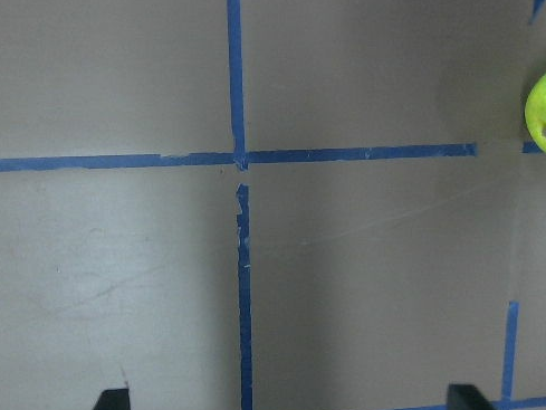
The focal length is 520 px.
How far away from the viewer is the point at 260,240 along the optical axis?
16.91 inches

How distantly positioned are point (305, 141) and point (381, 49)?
92mm

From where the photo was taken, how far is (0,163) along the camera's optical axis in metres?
0.391

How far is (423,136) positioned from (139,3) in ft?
0.810

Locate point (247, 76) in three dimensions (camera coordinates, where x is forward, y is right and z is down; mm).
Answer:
(404, -20, -100)

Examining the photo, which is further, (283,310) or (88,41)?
(283,310)

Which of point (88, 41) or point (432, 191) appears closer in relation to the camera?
point (88, 41)

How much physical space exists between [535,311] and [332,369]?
190 millimetres

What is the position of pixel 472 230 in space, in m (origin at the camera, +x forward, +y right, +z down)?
(0.453, 0.171, 0.022)

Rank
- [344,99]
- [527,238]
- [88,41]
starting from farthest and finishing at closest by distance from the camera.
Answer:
1. [527,238]
2. [344,99]
3. [88,41]

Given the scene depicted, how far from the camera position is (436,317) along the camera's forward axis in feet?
1.519

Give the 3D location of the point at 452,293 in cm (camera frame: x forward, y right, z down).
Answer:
(46.1, 15.7, 7.7)

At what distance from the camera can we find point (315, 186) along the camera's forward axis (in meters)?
0.427

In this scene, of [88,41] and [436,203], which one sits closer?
[88,41]

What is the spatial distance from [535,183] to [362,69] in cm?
18.0

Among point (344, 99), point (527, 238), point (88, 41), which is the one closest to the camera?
point (88, 41)

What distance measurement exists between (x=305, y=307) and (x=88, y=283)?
0.183 meters

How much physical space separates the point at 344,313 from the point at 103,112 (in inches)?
10.24

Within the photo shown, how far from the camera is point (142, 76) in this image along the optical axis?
0.393m

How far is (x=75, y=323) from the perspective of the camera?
0.421 metres

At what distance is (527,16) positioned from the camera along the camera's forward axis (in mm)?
426

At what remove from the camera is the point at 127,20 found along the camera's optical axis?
1.262ft

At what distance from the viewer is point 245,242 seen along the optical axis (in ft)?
1.404
